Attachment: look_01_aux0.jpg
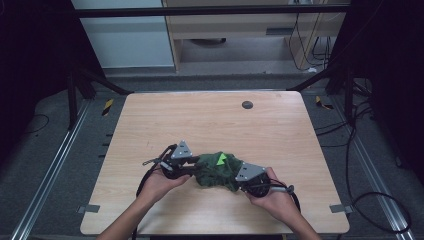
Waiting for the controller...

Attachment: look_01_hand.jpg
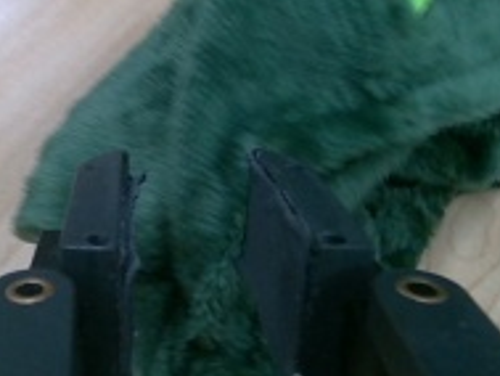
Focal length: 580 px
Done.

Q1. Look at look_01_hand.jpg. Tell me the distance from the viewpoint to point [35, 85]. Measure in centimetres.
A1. 20.6 cm

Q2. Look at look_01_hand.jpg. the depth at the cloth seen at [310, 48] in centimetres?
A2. 12.4 cm

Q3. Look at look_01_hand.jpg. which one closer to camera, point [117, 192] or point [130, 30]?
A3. point [117, 192]

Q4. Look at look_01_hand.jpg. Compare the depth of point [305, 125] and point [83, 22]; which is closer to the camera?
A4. point [305, 125]

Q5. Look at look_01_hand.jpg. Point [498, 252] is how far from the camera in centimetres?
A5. 19.9 cm

